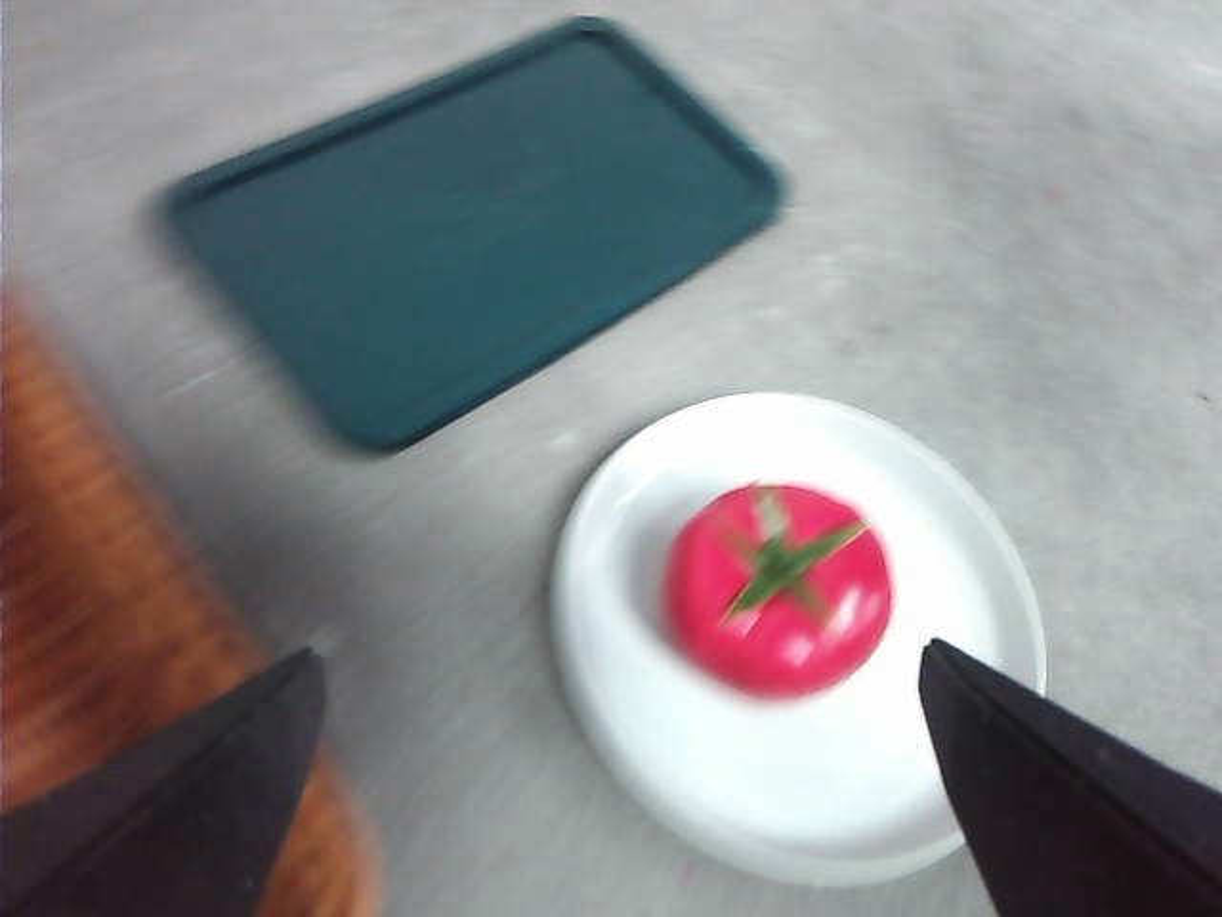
[request] From this photo, how wide is the tomato at <778, 583>, in inches?
[reply] 3.0
